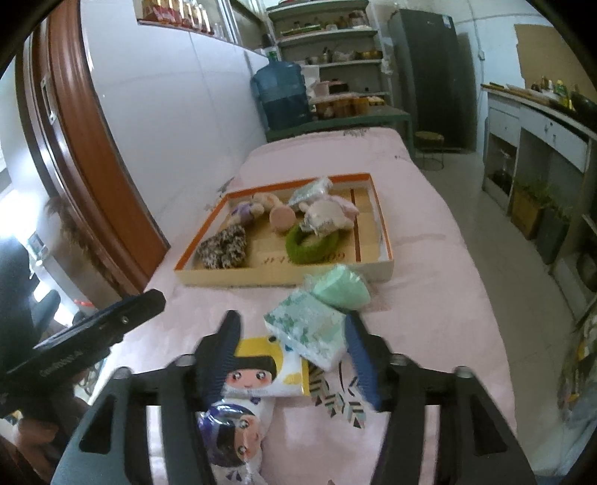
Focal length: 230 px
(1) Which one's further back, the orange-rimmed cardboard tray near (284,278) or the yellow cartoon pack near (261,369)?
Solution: The orange-rimmed cardboard tray.
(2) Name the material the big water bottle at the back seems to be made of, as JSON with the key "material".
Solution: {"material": "plastic"}
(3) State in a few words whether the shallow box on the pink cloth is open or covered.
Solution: Open, with no lid on
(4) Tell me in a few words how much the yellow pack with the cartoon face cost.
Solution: Can't tell from the photo
